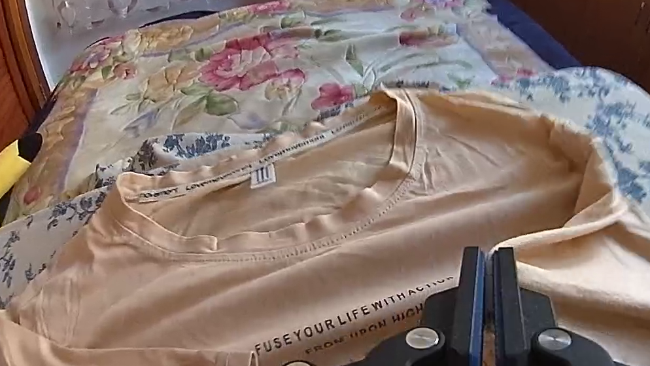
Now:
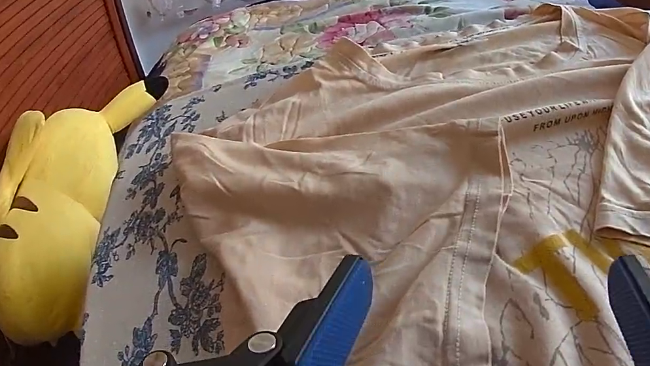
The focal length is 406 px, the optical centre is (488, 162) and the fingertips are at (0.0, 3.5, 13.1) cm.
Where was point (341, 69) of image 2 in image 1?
[111, 233]
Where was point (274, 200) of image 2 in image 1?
out of view
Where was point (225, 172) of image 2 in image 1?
out of view
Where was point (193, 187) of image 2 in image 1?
out of view
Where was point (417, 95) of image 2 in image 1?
[178, 288]
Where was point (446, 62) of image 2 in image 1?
[231, 209]
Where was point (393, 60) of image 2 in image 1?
[170, 211]
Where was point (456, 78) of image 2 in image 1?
[229, 251]
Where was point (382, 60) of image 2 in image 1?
[155, 216]
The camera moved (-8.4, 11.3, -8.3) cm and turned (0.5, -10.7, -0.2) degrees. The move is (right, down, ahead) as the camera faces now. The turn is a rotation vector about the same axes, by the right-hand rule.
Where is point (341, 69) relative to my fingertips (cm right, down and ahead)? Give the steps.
In image 1: (111, 233)
Lens distortion: too large to triangulate
Depth by eye: about 28.4 cm
Right of the camera: about -11.1 cm
Down from the camera: about -7.0 cm
Offset = (right, down, depth) - fingertips = (-11.1, -7.0, 28.4) - (0.0, 3.5, 13.1) = (-11.1, -10.5, 15.3) cm
Between the fingers? no
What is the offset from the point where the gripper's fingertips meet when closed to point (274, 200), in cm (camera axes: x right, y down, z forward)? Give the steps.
In image 1: out of view, so can't triangulate
Depth by eye: about 19.1 cm
Right of the camera: about -11.2 cm
Down from the camera: about 2.0 cm
Offset = (right, down, depth) - fingertips = (-11.2, 2.0, 19.1) - (0.0, 3.5, 13.1) = (-11.2, -1.5, 6.0) cm
Between the fingers? no
